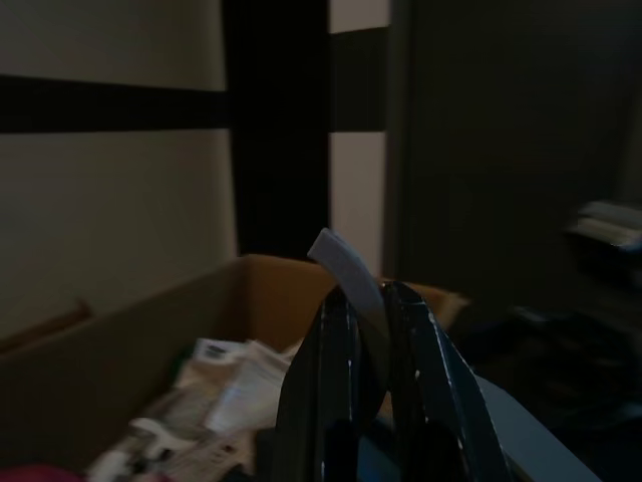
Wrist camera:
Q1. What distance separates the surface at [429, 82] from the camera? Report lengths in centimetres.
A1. About 86.8 cm

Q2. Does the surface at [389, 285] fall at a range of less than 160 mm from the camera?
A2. Yes

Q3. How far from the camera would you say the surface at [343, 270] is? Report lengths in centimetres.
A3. About 9.0 cm

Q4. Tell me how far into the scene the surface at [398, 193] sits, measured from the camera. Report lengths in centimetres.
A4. About 94.0 cm

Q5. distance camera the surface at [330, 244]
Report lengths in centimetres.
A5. About 9.1 cm

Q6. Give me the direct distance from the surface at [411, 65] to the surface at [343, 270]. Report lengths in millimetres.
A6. About 898 mm

